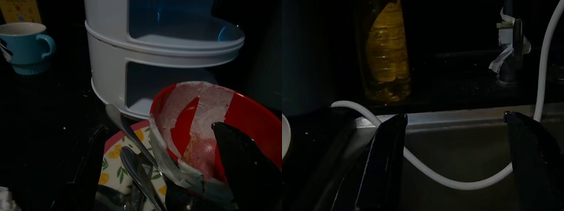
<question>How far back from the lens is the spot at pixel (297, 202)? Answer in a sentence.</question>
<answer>The spot at pixel (297, 202) has a depth from the camera of 0.295 metres.</answer>
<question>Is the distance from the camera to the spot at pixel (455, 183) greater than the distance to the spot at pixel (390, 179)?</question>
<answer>yep</answer>
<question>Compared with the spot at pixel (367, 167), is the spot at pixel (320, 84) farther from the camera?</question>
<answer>yep</answer>
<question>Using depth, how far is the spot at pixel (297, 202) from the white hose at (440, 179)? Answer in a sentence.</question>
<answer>Measured point to point, the spot at pixel (297, 202) and the white hose at (440, 179) are 0.192 metres apart.</answer>
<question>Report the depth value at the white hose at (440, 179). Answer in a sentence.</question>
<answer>The estimated depth of the white hose at (440, 179) from the camera is 0.417 metres.</answer>
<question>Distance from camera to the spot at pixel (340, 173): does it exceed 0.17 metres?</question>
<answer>yep</answer>
